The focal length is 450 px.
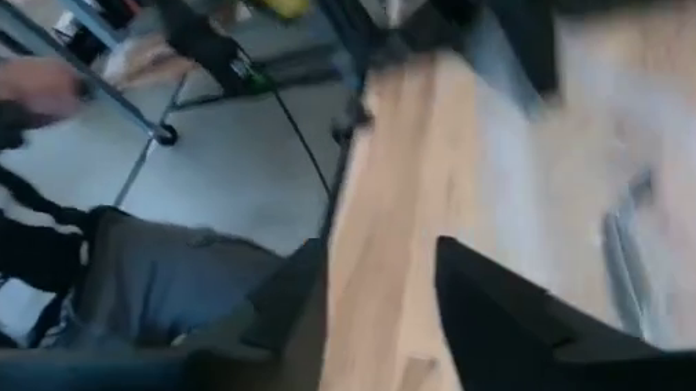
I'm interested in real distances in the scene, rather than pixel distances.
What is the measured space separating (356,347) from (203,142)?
6.439 feet

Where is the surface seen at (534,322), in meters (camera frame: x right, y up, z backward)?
(0.027, -0.019, -0.067)

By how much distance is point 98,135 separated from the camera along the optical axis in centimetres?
269.0

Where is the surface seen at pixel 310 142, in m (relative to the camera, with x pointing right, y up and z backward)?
(-0.150, 0.215, -1.802)

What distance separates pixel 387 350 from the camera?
39.5cm

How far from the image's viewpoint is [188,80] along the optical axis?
2606mm

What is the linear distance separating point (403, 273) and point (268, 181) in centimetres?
143.5

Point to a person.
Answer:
(25,92)

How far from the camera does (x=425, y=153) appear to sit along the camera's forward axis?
48.7 cm

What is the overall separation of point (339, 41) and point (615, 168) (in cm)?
41.2

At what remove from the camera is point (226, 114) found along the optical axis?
2218 mm

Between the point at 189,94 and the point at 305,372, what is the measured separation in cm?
266.8

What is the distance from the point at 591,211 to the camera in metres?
0.372

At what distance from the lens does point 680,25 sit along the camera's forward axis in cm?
41.9

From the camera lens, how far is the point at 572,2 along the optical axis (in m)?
0.491

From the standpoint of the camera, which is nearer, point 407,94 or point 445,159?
point 445,159

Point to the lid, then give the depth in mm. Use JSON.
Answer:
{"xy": [625, 271], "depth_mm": 338}

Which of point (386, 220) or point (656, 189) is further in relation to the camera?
point (386, 220)

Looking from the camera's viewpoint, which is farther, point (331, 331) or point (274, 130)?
point (274, 130)
